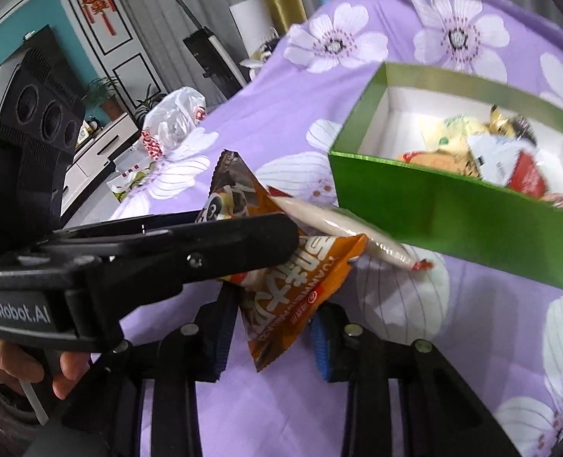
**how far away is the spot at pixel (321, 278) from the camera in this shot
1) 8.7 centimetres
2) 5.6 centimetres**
1

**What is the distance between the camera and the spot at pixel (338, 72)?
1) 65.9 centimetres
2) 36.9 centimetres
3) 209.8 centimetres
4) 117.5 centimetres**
2

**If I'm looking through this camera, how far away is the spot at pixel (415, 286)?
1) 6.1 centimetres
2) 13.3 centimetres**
2

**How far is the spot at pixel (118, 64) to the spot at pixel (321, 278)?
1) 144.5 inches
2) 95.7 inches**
2

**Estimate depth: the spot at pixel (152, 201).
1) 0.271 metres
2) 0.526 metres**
1

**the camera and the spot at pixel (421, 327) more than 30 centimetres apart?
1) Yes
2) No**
2

